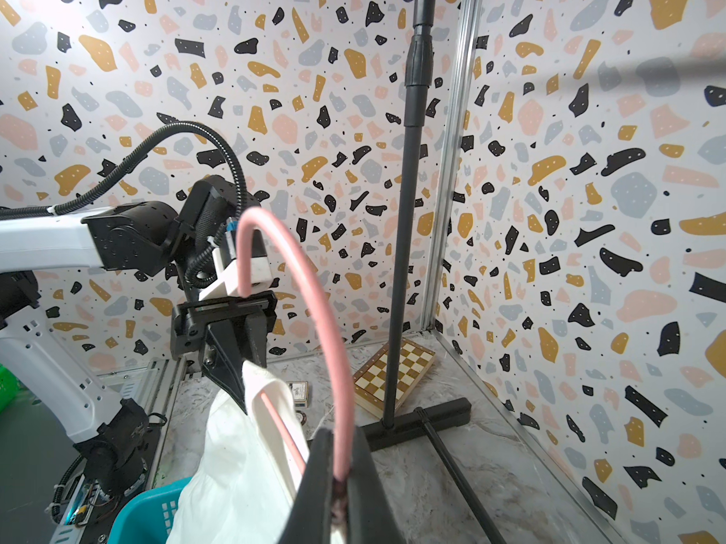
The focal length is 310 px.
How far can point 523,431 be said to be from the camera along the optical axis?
26.67 inches

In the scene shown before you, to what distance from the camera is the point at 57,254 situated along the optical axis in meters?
0.313

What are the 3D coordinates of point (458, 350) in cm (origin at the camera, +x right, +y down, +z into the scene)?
(26.7, 20.9, 89.5)

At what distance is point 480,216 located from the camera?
757mm

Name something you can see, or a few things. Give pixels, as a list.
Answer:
- pink hanger (342, 413)

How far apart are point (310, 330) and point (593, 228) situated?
686 mm

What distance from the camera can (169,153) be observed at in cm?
61.8

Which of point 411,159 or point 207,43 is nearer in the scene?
point 411,159

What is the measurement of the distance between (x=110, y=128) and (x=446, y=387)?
90.2 cm

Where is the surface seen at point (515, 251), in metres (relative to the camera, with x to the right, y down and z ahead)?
(0.319, -0.040, 0.674)

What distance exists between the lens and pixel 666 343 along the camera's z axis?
17.90 inches

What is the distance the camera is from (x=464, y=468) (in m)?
0.586

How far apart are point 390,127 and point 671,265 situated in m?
0.567

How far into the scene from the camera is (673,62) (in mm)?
418

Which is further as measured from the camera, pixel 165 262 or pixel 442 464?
pixel 442 464

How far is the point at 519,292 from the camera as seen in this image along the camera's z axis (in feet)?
2.218

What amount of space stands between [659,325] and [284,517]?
1.761 ft

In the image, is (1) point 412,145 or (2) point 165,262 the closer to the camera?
(2) point 165,262
